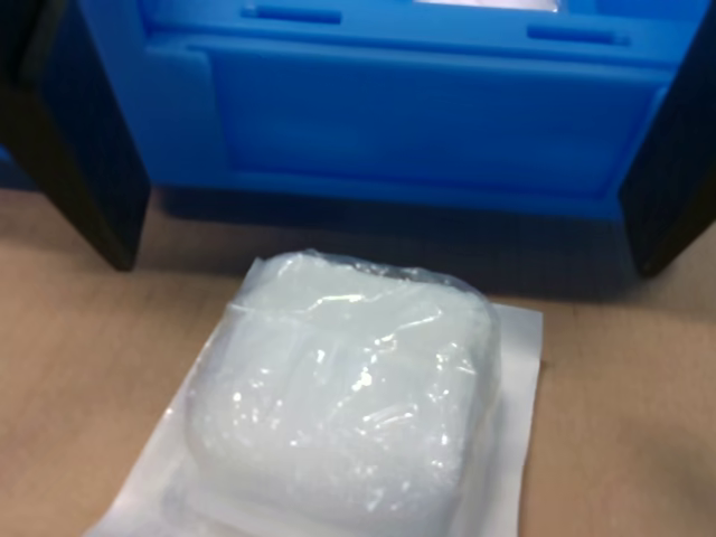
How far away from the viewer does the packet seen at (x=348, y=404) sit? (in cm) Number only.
11.2
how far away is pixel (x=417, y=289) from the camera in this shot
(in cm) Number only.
12.8
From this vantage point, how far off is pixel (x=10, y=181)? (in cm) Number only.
19.4
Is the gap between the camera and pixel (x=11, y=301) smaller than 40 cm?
Yes.
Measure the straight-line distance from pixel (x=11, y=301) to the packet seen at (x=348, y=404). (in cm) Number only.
9.6
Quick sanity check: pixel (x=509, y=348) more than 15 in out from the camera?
No.
